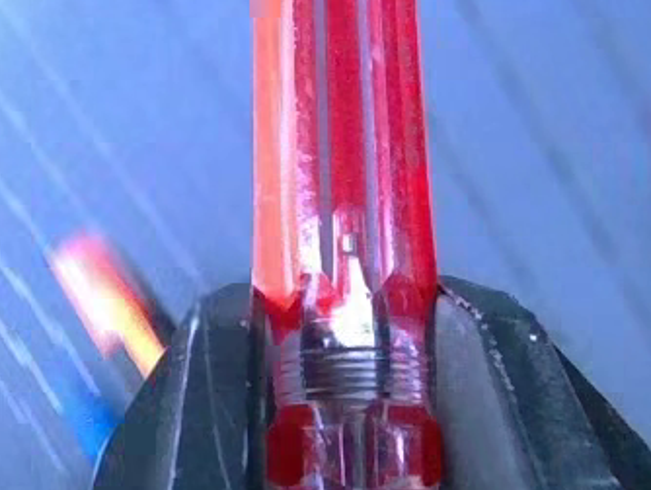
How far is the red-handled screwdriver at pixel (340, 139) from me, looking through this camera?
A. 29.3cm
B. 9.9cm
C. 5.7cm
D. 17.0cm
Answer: B. 9.9cm
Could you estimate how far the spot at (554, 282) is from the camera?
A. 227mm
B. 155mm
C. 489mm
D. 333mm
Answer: A. 227mm
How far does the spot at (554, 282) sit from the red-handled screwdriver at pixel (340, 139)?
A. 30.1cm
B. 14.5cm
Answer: B. 14.5cm
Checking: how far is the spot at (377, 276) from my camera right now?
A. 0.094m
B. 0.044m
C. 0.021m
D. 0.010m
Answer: A. 0.094m
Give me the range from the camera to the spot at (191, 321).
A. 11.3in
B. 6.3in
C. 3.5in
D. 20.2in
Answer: C. 3.5in
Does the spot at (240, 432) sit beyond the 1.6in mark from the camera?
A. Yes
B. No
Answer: A. Yes
